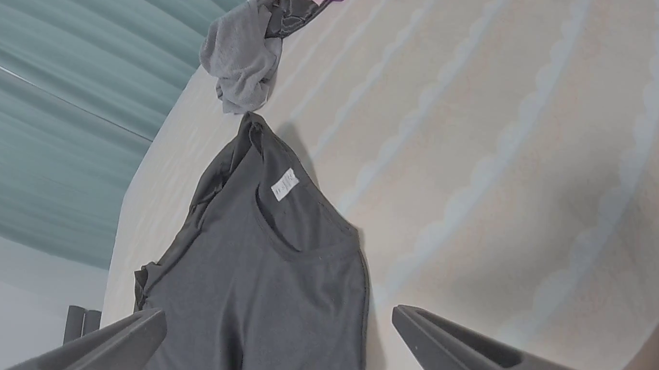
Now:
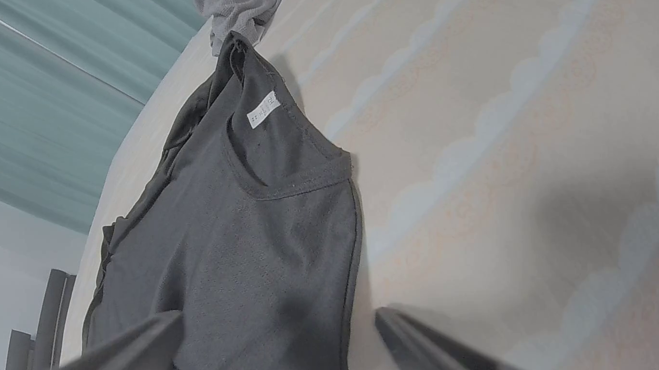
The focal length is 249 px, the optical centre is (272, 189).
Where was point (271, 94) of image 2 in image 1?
[290, 171]
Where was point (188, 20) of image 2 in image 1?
[185, 58]
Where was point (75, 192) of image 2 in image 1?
[87, 229]
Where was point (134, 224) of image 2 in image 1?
[168, 270]
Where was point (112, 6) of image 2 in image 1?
[110, 49]
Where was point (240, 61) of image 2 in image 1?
[258, 136]
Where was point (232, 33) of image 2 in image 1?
[249, 113]
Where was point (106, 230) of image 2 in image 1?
[138, 274]
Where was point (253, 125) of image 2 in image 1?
[278, 198]
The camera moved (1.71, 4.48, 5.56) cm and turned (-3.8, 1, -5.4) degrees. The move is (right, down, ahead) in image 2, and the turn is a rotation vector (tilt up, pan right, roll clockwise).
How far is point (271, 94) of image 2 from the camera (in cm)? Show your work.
In image 1: (290, 171)
Lens distortion: small
Without the rotation = (290, 171) rotated by (3.8, -1, 5.4) degrees = (288, 156)
Shift in y = 156 - 94 = 62 px
Pixels from centre = 156 - 189 = -33 px
Depth = (focal length · move down - pixels from centre · move ahead) / shift = (249 · 4.48 - (-33) · 5.56) / 62 = (1115.52 - (-183.48)) / 62 = 1299 / 62 = 21.0 cm
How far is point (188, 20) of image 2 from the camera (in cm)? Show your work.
In image 1: (185, 58)
Lens distortion: too large to triangulate
Estimated depth ≈ 127.4 cm
